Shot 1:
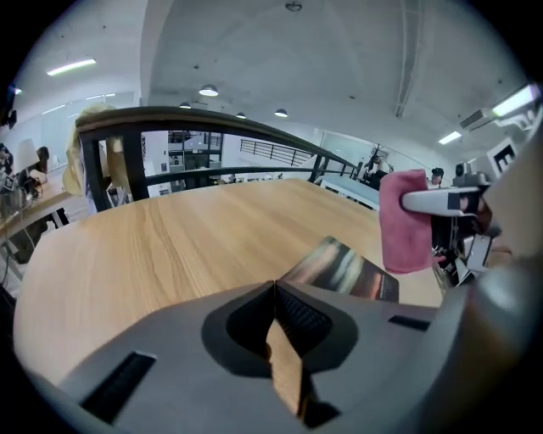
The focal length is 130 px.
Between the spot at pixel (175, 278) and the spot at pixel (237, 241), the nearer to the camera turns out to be the spot at pixel (175, 278).
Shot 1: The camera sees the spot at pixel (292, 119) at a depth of 4.6 m.
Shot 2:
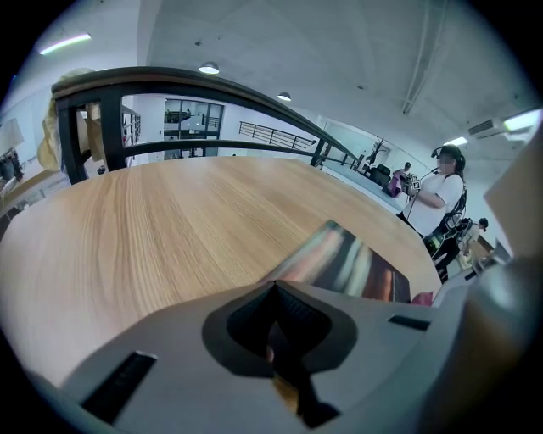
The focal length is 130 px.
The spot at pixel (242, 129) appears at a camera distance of 5.7 m.
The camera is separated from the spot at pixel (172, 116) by 3.5 m.
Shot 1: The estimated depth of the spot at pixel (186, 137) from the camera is 4.4 m.
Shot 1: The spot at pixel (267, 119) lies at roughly 5.0 m from the camera.
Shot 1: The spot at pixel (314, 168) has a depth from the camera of 1.2 m.
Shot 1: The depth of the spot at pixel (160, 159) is 4.0 m.
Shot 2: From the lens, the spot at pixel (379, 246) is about 0.2 m away.
